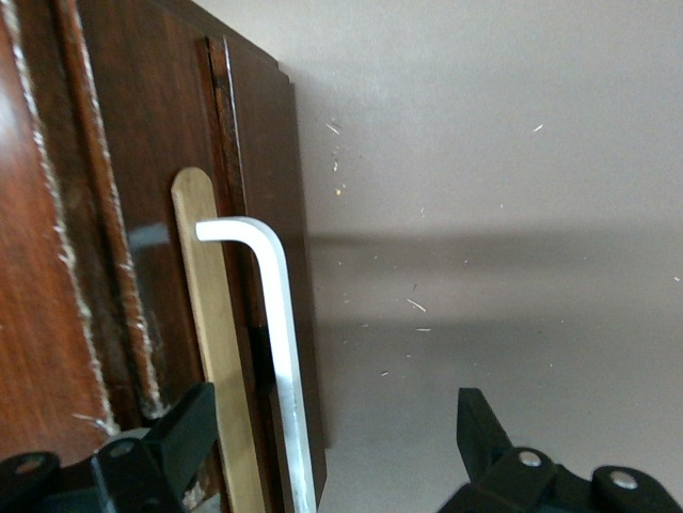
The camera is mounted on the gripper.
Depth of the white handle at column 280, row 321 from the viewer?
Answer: About 169 mm
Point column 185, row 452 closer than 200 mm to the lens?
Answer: Yes
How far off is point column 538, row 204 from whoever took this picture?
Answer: About 287 mm
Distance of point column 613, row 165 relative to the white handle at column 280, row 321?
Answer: About 246 mm
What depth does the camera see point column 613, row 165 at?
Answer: About 273 mm
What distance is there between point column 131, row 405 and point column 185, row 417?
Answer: About 20 mm
